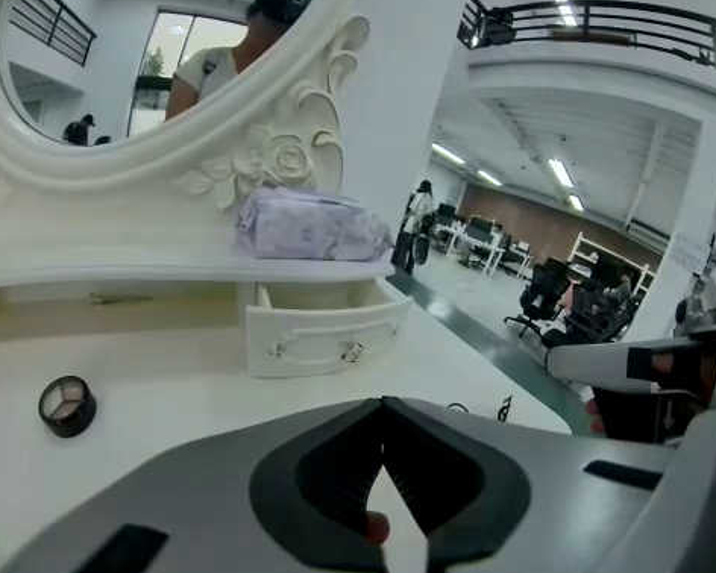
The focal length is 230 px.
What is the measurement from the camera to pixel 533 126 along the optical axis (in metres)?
2.25

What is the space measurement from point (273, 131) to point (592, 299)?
11.336 ft

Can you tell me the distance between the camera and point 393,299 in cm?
25.7

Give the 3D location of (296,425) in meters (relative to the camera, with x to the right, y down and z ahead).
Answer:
(-0.024, 0.053, 0.081)

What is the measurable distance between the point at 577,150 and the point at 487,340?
10.333 feet

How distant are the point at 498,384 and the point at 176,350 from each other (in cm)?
37.8

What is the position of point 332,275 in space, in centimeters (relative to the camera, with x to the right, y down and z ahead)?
(-2.6, -1.2, 23.7)

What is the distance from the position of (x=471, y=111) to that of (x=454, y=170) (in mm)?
1603

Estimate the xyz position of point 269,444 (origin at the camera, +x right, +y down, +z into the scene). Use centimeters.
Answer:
(-3.0, 5.3, 6.6)

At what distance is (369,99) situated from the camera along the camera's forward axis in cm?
31.1

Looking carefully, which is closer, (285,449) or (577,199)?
(285,449)

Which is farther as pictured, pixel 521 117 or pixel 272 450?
pixel 521 117

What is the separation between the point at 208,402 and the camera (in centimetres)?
16.6

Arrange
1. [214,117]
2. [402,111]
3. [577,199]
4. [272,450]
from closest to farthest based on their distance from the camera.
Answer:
1. [272,450]
2. [214,117]
3. [402,111]
4. [577,199]

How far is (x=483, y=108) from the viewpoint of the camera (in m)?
2.24

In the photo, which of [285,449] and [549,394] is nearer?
[285,449]

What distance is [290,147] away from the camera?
0.26 m

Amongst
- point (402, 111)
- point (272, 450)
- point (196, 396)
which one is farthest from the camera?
point (402, 111)

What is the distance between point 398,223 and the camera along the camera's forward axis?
0.48m

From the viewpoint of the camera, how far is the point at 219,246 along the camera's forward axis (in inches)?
9.00

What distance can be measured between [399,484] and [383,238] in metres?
0.24

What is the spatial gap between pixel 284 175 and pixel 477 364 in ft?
1.18

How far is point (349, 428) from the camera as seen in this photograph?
0.262 ft
